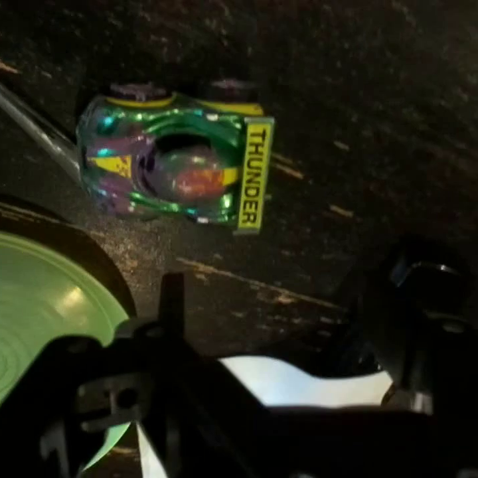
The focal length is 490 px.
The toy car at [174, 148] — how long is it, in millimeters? About 81 mm, I think.
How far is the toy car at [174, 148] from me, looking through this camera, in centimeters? 19.6 cm or so.
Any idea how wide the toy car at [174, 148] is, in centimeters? My estimate is 5.0 cm.
